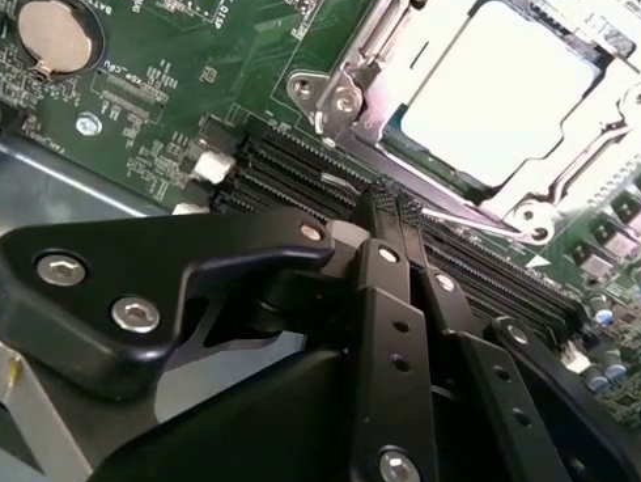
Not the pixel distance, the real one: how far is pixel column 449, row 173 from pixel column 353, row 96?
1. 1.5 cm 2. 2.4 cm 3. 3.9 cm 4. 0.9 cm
3. 3.9 cm
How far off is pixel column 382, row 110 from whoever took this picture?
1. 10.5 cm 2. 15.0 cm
2. 15.0 cm
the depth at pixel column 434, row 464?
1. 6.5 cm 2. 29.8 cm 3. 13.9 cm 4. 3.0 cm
1. 6.5 cm
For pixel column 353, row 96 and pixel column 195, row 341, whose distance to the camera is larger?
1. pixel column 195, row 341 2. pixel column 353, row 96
2. pixel column 353, row 96
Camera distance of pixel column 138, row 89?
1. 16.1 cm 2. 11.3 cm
1. 16.1 cm
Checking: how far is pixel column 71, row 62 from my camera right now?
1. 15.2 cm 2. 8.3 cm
1. 15.2 cm
